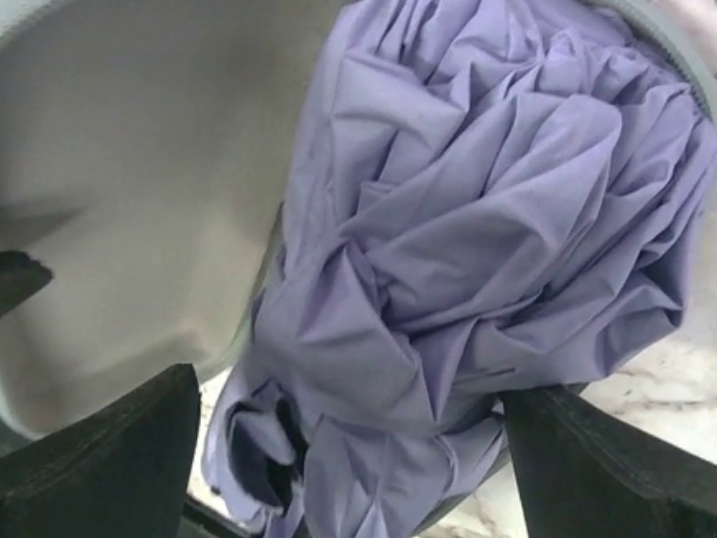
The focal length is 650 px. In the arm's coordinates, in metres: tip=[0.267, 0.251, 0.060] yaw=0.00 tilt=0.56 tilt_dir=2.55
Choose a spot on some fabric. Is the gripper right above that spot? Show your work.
Fabric: at (505, 166)
Spot straight below the gripper: (349, 378)
Error right in the picture ≈ 0.034 m
Error up in the picture ≈ 0.061 m
Picture right, in the arm's axes = (cos(yaw), sin(yaw)) = (cos(0.00), sin(0.00)) = (1.000, 0.000)
Picture up, in the arm's axes = (-sin(yaw), cos(yaw)) = (0.000, 1.000)
Move = error right × picture right + error up × picture up = 0.034 × (1.000, 0.000) + 0.061 × (0.000, 1.000) = (0.034, 0.061) m
Goal = tip + move = (0.267, 0.251) + (0.034, 0.061) = (0.301, 0.312) m
Distance to move = √(0.034² + 0.061²) = 0.070 m
Lined up (within 0.02 m)? 0.070 ≥ 0.02, so no
